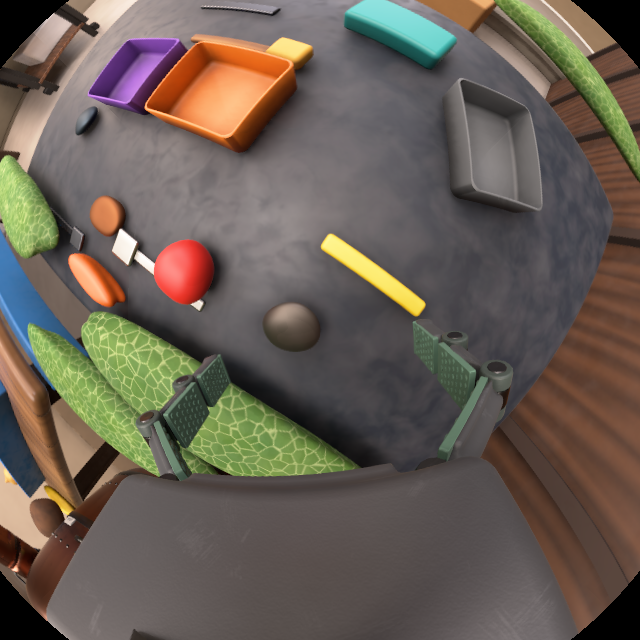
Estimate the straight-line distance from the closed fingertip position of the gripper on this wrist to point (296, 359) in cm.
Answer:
9.5

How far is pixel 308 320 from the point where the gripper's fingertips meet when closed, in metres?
0.060

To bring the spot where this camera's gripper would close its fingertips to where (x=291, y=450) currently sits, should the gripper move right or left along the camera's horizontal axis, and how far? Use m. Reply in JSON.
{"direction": "left", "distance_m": 0.026}

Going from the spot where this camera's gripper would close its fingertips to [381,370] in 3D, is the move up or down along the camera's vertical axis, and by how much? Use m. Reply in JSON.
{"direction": "down", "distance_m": 0.032}

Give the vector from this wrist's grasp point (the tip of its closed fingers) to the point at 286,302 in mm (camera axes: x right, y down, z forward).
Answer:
(-28, -40, 55)

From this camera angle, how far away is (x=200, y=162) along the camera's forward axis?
0.646 feet

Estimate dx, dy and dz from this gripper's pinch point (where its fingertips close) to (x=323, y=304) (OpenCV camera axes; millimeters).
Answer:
(6, -40, 72)

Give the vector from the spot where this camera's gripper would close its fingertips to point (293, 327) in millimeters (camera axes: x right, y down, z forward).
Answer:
(-22, -17, 54)

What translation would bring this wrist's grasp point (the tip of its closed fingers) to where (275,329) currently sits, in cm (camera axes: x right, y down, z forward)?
(-3.9, -1.5, 5.7)

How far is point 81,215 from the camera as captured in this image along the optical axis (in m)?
0.206

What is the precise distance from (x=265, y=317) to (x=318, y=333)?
5.3 cm

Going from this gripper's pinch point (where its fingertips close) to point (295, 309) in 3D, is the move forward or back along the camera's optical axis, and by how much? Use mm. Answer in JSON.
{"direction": "forward", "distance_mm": 52}

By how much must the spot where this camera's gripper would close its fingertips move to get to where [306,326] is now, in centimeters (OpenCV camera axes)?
(-1.0, -1.8, 5.6)

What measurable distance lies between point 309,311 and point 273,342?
0.050 meters

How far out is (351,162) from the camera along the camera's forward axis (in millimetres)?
199

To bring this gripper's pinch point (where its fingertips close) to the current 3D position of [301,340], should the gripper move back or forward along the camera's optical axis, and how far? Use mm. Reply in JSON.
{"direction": "forward", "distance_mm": 61}

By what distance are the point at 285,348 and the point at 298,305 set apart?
1.89 inches

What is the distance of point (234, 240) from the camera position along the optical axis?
22.3 centimetres

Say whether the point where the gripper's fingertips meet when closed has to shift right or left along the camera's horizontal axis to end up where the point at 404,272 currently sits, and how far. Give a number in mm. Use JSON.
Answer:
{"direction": "right", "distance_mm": 86}

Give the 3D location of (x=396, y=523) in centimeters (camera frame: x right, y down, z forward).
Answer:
(1.2, 3.2, 2.8)
